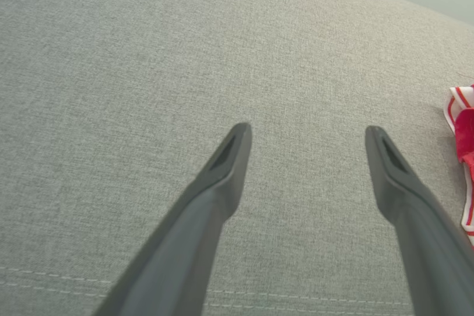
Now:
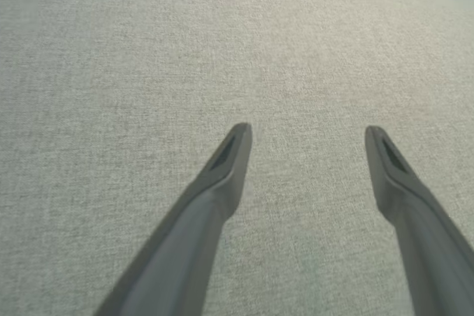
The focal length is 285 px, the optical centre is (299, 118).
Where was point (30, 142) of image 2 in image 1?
[239, 42]
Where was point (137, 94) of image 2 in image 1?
[293, 36]
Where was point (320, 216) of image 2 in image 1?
[395, 128]
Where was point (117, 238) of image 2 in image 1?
[286, 99]
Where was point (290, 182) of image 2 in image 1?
[379, 106]
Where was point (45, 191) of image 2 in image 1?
[249, 67]
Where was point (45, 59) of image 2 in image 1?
[241, 4]
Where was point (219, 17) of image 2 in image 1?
[339, 6]
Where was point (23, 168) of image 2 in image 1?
[237, 53]
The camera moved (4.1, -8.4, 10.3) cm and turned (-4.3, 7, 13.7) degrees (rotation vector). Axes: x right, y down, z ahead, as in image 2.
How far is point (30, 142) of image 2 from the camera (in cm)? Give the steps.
Same point in image 1: (239, 42)
Lens distortion: too large to triangulate
Estimated depth ≈ 14.7 cm
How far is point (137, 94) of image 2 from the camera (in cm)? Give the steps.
Same point in image 1: (293, 36)
Lens distortion: small
Without the rotation = (293, 36) rotated by (4.3, -7, -13.7) degrees = (235, 19)
Shift in x = 235 - 137 = 98 px
Pixels from centre = 235 - 299 = -64 px
Depth = (focal length · move right - pixels from centre · move ahead) / shift = (285 · 4.1 - (-64) · 10.3) / 98 = (1168.5 - (-659.2)) / 98 = 1827.7 / 98 = 18.7 cm
